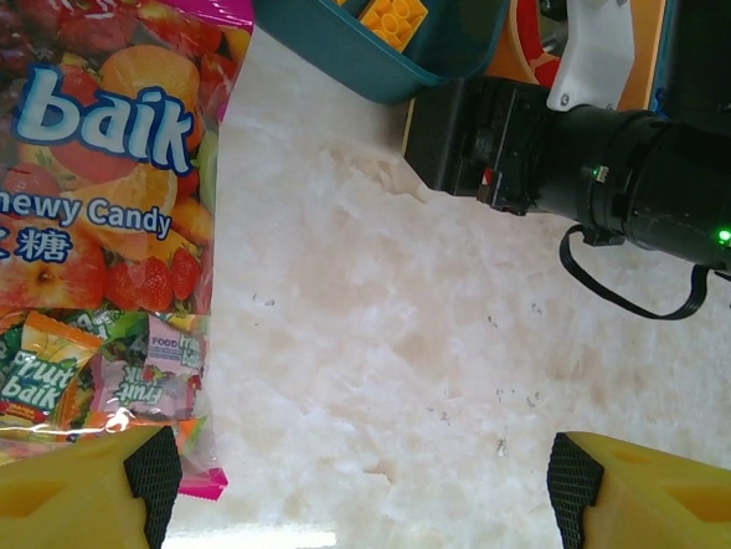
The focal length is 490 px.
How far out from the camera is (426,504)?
328 millimetres

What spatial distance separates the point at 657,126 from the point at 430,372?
201 millimetres

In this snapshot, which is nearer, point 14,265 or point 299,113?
point 14,265

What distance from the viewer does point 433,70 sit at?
1.062ft

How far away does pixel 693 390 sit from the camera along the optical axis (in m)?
0.544

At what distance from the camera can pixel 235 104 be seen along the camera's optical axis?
271mm

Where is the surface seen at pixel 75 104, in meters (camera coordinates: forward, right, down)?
(0.181, -0.109, -0.064)

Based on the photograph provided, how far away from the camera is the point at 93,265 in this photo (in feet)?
0.589

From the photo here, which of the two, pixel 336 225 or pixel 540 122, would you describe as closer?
pixel 540 122

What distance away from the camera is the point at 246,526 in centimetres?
26.0

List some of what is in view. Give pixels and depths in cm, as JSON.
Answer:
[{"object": "candy bag", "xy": [83, 221], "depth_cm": 17.8}]

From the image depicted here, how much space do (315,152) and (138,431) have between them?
0.236 metres

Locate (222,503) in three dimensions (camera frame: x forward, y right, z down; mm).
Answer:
(254, -75, 120)

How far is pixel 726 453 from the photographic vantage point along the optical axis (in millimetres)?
579

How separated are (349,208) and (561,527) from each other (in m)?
0.240

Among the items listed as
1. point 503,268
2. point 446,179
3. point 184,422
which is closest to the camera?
point 184,422

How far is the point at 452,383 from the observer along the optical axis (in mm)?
347

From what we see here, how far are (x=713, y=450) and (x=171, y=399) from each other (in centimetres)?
61.4
